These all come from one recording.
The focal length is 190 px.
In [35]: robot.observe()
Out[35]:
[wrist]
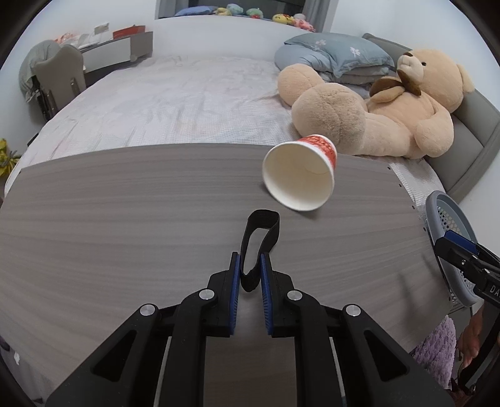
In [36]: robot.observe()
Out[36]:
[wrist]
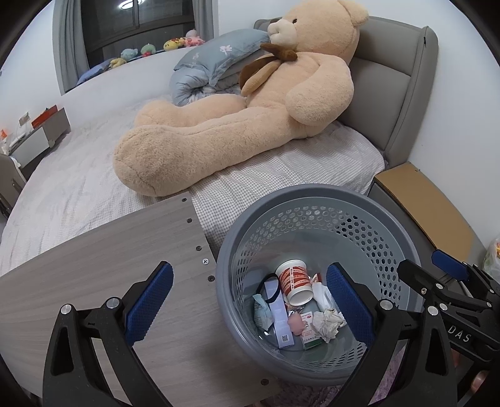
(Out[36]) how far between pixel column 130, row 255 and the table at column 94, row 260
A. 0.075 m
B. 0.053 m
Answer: A
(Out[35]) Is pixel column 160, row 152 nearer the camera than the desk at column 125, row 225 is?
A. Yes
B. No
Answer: B
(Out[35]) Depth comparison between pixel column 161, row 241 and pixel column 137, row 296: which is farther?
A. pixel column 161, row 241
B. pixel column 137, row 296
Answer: A
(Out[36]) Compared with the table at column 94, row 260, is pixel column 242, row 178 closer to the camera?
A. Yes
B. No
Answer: B
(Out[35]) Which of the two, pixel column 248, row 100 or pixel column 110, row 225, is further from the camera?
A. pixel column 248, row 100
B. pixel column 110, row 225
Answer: A
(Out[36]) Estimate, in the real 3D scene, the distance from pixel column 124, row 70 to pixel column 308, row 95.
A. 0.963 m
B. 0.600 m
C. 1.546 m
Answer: C
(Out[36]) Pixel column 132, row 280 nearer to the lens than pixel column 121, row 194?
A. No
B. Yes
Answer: B
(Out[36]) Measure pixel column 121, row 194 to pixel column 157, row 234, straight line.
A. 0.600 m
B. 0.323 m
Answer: B
